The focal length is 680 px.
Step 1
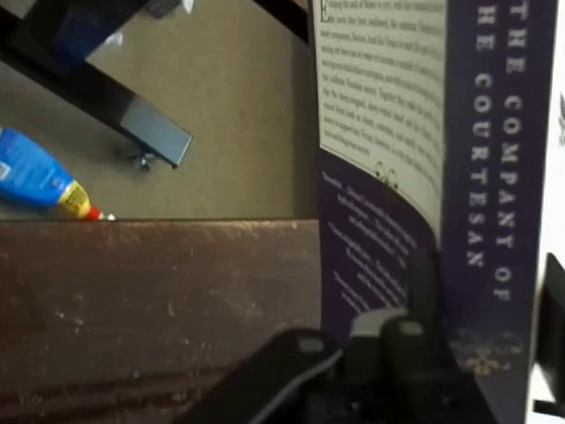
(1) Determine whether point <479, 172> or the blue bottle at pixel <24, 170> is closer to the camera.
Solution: point <479, 172>
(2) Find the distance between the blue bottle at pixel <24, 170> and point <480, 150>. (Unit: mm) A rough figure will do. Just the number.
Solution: 1192
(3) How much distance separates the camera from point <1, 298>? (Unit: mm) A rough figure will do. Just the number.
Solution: 534
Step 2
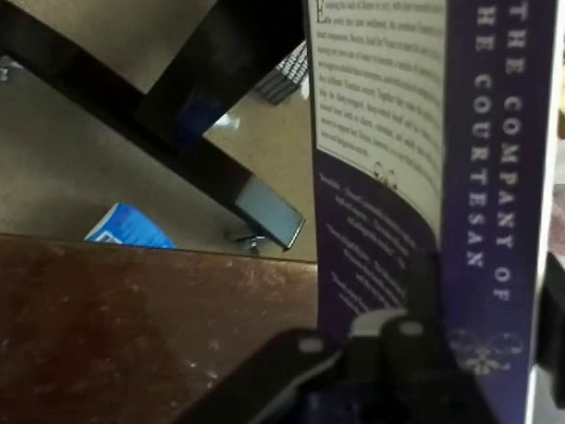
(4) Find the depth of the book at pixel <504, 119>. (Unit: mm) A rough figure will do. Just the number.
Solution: 126
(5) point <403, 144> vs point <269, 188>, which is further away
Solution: point <269, 188>
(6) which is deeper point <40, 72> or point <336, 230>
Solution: point <40, 72>
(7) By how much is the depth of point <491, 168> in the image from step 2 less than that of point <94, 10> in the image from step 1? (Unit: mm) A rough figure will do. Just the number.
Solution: 936
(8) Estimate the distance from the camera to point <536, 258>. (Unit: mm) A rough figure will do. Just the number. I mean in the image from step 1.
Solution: 134
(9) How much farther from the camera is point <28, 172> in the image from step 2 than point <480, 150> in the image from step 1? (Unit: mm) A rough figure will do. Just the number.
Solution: 1037
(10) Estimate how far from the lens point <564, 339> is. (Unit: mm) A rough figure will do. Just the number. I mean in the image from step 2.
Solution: 136
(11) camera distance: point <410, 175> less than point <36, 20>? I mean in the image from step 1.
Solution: yes
